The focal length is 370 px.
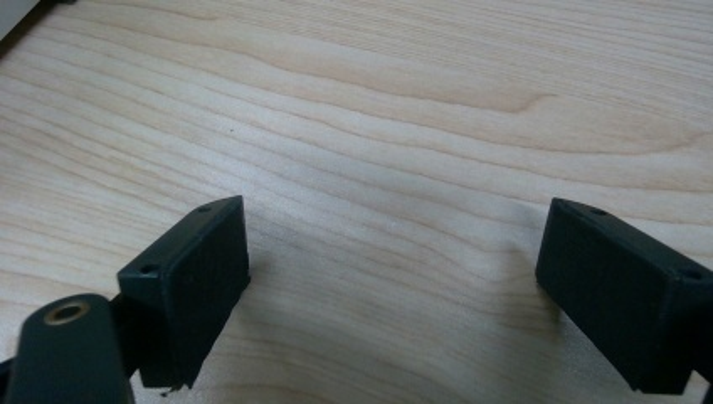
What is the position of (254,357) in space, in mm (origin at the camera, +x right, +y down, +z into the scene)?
(-25, 39, 91)

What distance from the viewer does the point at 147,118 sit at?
127mm

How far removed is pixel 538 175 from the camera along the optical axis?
11.5 centimetres

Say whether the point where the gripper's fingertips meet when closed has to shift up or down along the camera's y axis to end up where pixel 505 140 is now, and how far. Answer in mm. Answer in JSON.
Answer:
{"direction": "up", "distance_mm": 27}

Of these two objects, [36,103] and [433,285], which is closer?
[433,285]

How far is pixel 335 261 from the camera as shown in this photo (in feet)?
0.337

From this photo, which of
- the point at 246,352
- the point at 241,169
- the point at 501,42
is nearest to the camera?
the point at 246,352

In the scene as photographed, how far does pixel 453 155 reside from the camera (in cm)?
11.9

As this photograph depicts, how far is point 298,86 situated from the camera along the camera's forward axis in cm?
13.4

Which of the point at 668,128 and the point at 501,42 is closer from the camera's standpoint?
the point at 668,128

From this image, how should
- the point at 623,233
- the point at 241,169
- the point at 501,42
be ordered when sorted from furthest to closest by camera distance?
the point at 501,42, the point at 241,169, the point at 623,233

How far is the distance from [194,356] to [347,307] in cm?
4.1

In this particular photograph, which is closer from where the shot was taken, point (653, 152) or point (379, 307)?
point (379, 307)

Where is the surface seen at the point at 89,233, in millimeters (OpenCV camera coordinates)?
(-79, 9, 107)

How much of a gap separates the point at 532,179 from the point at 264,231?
0.275ft

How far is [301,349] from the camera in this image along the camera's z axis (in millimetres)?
92

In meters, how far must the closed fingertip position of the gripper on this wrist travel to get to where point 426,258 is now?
0.017

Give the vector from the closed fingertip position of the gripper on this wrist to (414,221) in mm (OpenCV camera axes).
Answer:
(8, -1, -4)

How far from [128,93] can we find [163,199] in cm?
5.0

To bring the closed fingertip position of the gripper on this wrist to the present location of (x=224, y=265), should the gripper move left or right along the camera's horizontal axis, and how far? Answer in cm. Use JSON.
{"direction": "left", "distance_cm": 3.7}

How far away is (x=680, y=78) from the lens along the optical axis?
133 millimetres

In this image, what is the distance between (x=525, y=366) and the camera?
0.294 ft

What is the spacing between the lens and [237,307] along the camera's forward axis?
0.098m

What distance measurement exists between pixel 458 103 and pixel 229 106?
0.081 metres

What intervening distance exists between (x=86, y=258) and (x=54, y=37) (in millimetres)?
104

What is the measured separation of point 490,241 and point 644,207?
0.163 feet

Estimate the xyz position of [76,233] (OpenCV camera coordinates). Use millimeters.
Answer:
(-83, 9, 107)
